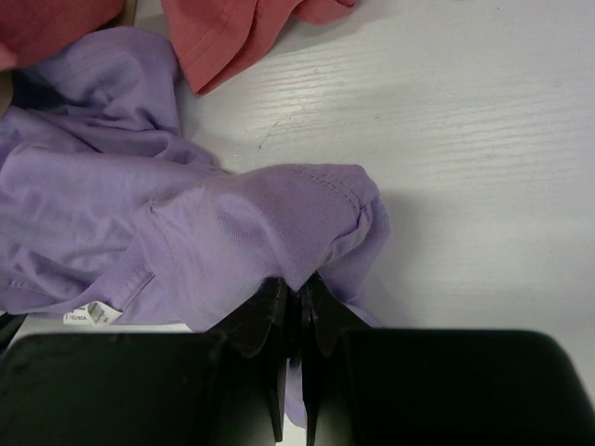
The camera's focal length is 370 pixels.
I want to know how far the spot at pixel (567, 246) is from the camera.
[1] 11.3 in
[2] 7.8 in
[2]
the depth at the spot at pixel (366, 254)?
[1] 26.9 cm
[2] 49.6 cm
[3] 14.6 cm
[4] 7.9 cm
[3]
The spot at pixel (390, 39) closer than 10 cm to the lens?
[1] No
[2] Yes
[1]
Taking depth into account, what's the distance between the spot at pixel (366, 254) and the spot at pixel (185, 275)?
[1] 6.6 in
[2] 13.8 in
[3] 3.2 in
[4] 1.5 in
[3]
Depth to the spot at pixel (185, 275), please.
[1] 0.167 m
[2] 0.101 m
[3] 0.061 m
[1]
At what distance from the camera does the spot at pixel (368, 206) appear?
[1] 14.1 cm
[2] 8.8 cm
[1]
